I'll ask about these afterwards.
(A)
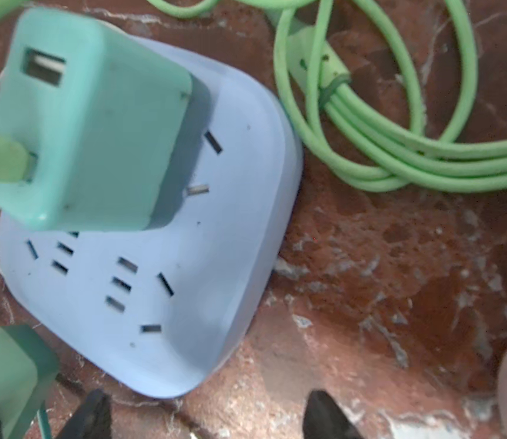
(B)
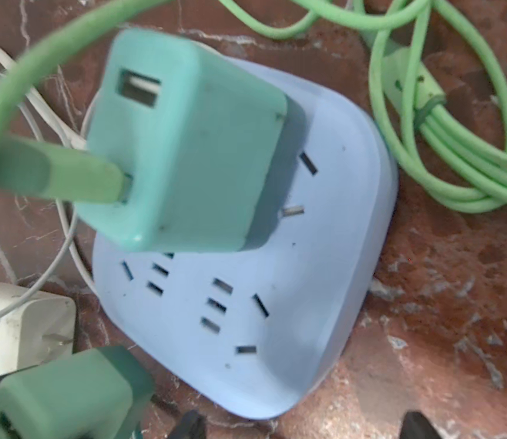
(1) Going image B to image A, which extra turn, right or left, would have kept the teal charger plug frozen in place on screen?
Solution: left
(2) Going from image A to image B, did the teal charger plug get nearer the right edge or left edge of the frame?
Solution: right edge
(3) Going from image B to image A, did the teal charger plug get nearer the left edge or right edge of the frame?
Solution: left edge
